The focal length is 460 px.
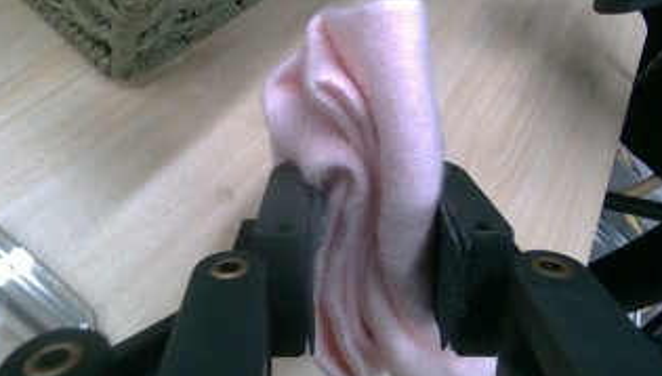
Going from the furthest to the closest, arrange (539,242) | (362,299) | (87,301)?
(539,242) > (87,301) > (362,299)

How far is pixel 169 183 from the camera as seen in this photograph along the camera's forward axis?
0.473ft

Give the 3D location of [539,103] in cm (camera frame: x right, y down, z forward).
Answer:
(12.0, -4.9, 26.2)

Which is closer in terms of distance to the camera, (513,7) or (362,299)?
(362,299)

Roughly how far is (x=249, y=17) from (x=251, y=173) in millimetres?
68

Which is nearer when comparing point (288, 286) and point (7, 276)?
point (288, 286)

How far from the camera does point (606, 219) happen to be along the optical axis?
134.5 centimetres

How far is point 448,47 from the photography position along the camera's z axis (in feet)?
0.788

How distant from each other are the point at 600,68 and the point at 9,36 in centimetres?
34.0

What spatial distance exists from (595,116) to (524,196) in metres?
0.107

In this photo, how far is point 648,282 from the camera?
427mm

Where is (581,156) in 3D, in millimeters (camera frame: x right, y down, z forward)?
(144, -18, 264)

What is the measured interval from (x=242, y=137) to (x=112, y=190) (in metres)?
0.047

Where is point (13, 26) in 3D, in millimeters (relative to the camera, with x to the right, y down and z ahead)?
(-99, -51, 137)

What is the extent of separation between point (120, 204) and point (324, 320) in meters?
0.073

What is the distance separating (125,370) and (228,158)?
101 millimetres

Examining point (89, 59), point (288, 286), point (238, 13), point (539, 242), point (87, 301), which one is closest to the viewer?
point (288, 286)

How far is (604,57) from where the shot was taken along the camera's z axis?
32.5 cm

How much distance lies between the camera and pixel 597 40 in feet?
1.083

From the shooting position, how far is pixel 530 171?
23.6cm

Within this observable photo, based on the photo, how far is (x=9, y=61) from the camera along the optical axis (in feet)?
0.437

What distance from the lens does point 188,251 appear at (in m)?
0.140
